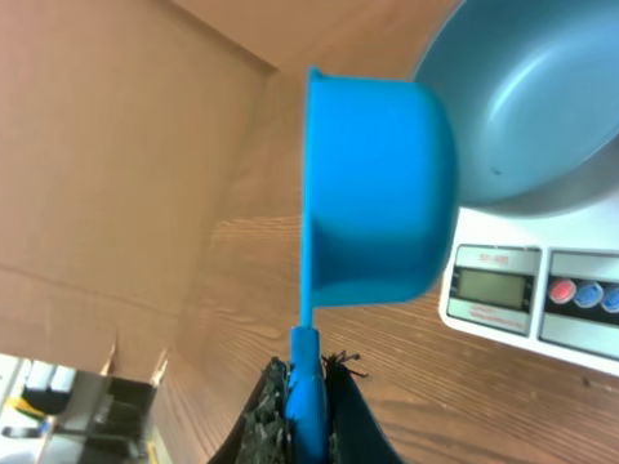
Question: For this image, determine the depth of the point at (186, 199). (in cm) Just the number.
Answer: 90.4

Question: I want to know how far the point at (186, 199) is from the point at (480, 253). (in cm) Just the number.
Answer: 72.5

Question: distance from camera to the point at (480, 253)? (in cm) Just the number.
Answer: 29.6

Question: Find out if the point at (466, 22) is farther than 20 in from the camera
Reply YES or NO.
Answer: NO

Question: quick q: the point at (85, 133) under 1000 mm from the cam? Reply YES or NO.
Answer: YES

